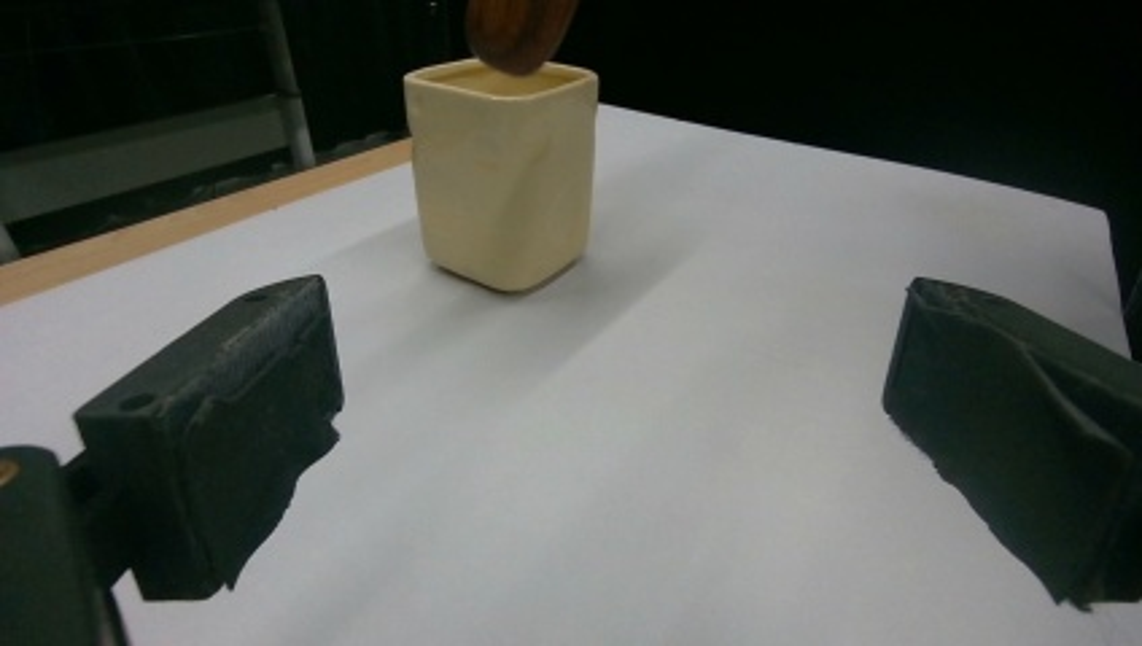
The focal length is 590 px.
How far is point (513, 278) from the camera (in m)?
0.32
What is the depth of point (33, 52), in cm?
144.0
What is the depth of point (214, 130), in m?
1.56
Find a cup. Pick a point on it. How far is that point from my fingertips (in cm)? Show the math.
Where the fingertips would meet: pixel (623, 333), depth ≈ 11.2 cm
Cup: pixel (499, 170), depth ≈ 28.7 cm
Forward = object depth - fingertip depth = 28.7 - 11.2 = 17.5 cm
Right of the fingertips ≈ -4.5 cm
Down from the fingertips ≈ -7.7 cm
Distance = √(forward² + right² + down²) = √(17.5² + (-4.5)² + (-7.7)²) = 19.6 cm
